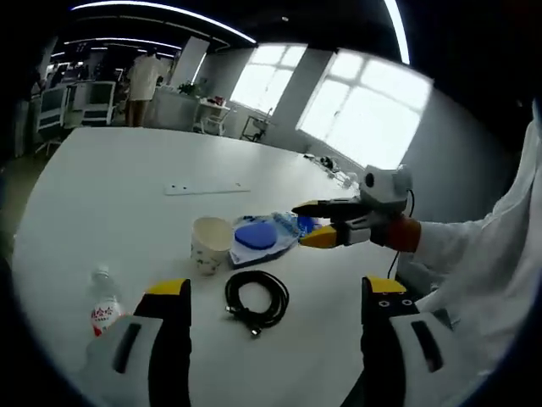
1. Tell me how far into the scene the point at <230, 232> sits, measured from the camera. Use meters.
0.27 meters.
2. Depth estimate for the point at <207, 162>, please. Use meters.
0.64 meters.
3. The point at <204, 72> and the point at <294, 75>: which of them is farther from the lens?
The point at <204, 72>.
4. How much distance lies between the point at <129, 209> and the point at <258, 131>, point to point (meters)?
3.22 meters.
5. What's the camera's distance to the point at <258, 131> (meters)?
3.21 meters.
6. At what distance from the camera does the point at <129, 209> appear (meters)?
0.29 meters.
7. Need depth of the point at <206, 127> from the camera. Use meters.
2.51 meters.
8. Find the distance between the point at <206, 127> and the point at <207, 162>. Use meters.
2.30 meters.
